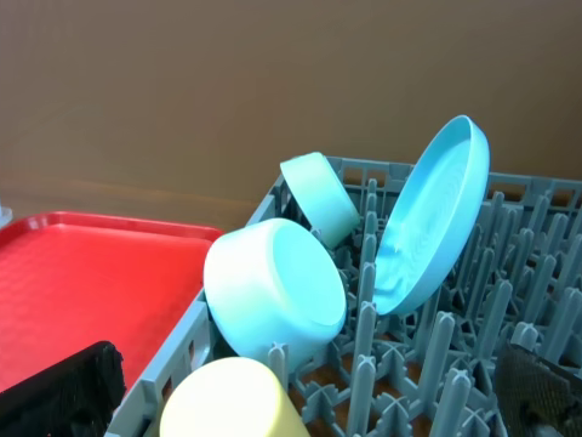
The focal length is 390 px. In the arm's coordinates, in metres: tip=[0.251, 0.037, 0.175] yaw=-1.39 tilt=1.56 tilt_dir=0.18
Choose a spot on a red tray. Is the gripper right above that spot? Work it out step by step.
Red tray: pixel (75, 279)
Where the gripper would land: below the picture
Error right in the picture ≈ -0.251 m
Error up in the picture ≈ 0.291 m
Picture right, in the arm's axes = (cos(yaw), sin(yaw)) = (cos(-1.39), sin(-1.39)) = (0.180, -0.984)
Picture up, in the arm's axes = (-sin(yaw), cos(yaw)) = (0.984, 0.180)
Move = error right × picture right + error up × picture up = -0.251 × (0.180, -0.984) + 0.291 × (0.984, 0.180) = (0.241, 0.299) m
New position = tip + move = (0.251, 0.037) + (0.241, 0.299) = (0.492, 0.336) m
Length of the move = √(0.241² + 0.299²) = 0.384 m
Lined up (within 0.02 m)? 0.384 ≥ 0.02, so no
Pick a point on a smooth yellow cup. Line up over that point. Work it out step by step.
Smooth yellow cup: pixel (229, 401)
Where the gripper would land: below the picture
Error right in the picture ≈ -0.032 m
Error up in the picture ≈ 0.055 m
Picture right, in the arm's axes = (cos(yaw), sin(yaw)) = (cos(-1.39), sin(-1.39)) = (0.180, -0.984)
Picture up, in the arm's axes = (-sin(yaw), cos(yaw)) = (0.984, 0.180)
Move = error right × picture right + error up × picture up = -0.032 × (0.180, -0.984) + 0.055 × (0.984, 0.180) = (0.048, 0.041) m
New position = tip + move = (0.251, 0.037) + (0.048, 0.041) = (0.299, 0.078) m
Length of the move = √(0.048² + 0.041²) = 0.063 m
Lined up to begin with (within 0.02 m)? 0.063 ≥ 0.02, so no
